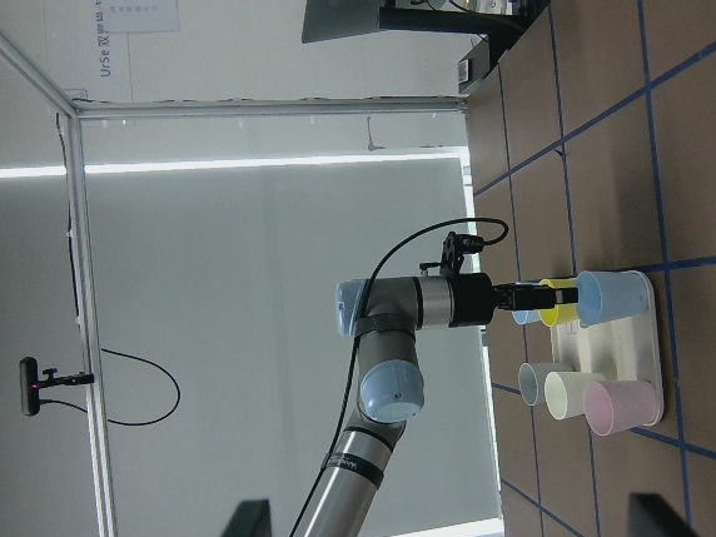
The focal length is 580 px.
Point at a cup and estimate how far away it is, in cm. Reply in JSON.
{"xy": [616, 406], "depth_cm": 78.0}
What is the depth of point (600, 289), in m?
0.782
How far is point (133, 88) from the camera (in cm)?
245.1
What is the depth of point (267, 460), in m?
2.348
